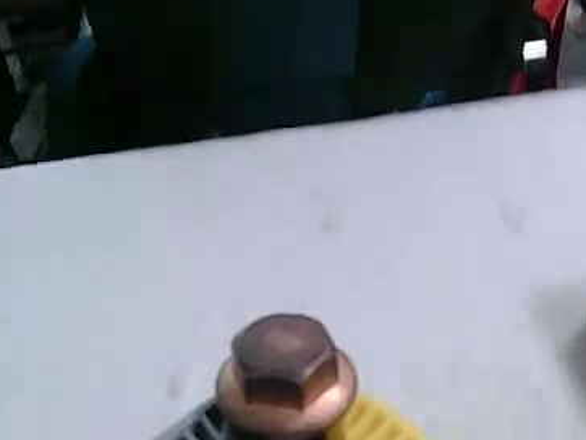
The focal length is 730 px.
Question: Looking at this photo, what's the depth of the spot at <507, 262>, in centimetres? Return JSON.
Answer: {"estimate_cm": 40.6}

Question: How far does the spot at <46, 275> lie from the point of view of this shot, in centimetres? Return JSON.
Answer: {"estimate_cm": 43.7}

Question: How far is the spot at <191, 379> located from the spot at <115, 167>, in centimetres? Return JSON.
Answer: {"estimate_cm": 18.8}

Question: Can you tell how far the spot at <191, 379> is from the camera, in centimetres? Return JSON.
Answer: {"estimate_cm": 37.2}

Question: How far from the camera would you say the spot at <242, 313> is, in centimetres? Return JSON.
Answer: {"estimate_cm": 39.6}

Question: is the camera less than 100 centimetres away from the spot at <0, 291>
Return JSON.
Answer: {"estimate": true}

